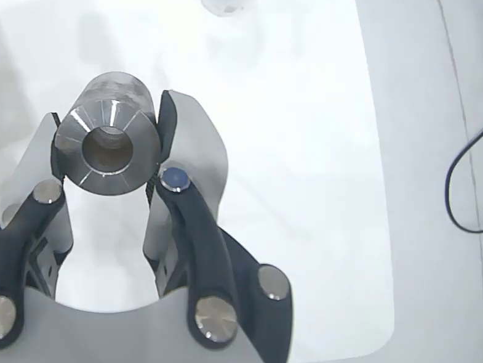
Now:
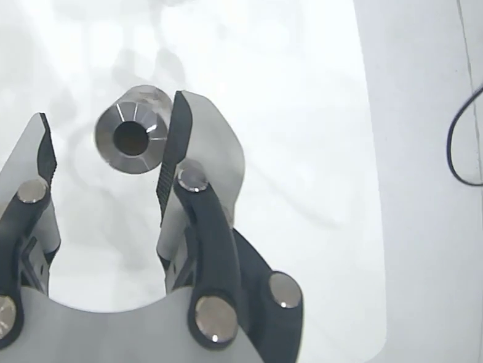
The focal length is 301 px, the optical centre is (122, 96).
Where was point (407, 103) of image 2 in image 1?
[404, 147]
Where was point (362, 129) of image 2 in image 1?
[362, 120]
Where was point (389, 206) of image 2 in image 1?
[390, 248]
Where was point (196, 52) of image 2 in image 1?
[233, 52]
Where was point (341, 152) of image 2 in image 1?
[346, 139]
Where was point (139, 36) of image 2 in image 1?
[189, 36]
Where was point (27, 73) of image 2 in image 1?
[94, 61]
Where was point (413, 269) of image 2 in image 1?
[414, 316]
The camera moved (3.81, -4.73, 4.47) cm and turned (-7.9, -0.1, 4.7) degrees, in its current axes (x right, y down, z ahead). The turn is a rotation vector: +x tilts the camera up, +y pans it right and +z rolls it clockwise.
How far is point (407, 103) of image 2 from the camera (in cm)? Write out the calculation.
Match in image 1: (404, 147)
Lens distortion: too large to triangulate
Depth by eye ≈ 65.4 cm
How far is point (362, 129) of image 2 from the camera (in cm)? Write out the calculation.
Match in image 1: (362, 120)
Lens distortion: too large to triangulate
Depth by eye ≈ 17.7 cm
